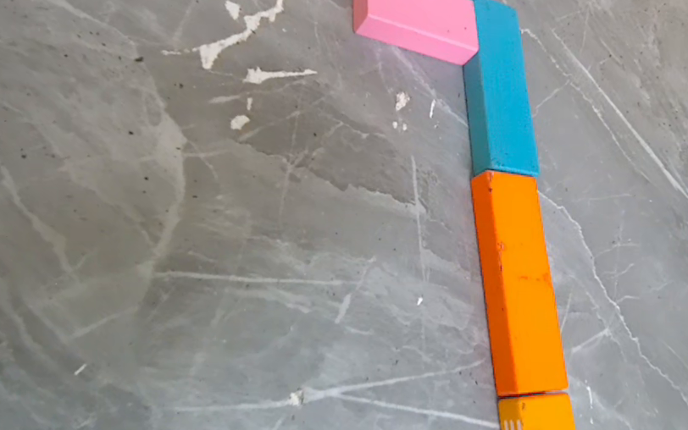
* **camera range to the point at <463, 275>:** 9.5 inches
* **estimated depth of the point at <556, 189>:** 11.0 inches
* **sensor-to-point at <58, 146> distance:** 7.5 inches
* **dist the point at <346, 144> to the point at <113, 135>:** 3.3 inches
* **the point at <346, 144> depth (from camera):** 9.3 inches
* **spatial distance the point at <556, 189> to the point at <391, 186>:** 3.9 inches
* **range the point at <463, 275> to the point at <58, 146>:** 6.1 inches
